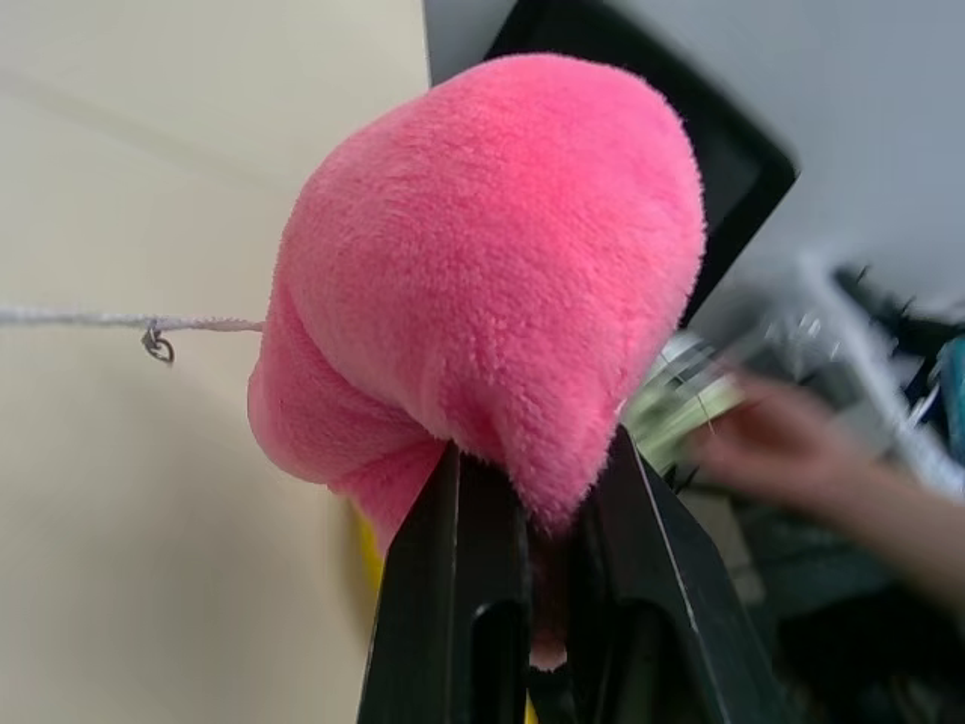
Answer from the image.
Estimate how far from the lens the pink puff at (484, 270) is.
0.064 metres
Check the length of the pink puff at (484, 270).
0.083 metres
